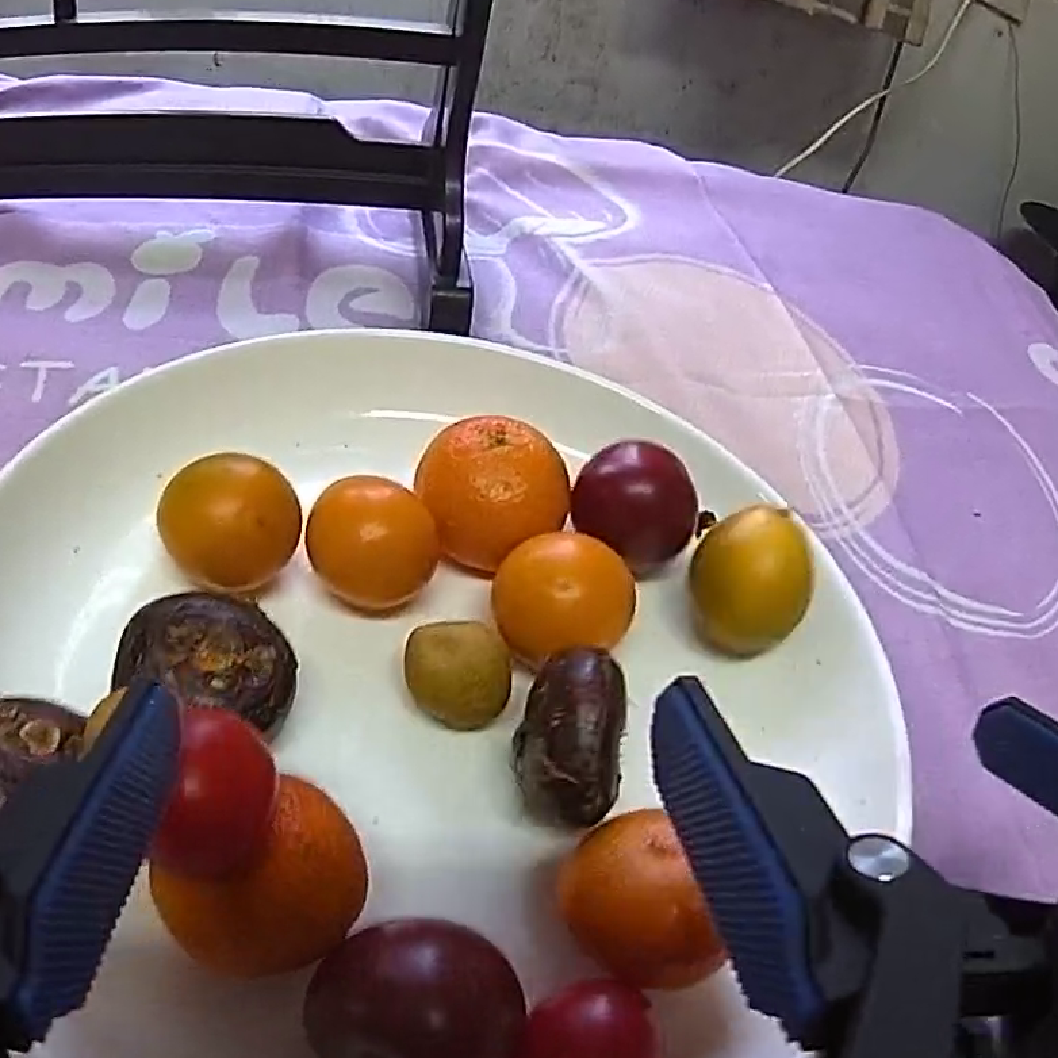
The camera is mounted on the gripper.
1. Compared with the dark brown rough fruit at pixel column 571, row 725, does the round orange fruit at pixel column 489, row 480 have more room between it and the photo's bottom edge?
yes
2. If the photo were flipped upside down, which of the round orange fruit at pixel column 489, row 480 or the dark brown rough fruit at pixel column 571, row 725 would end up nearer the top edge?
the dark brown rough fruit
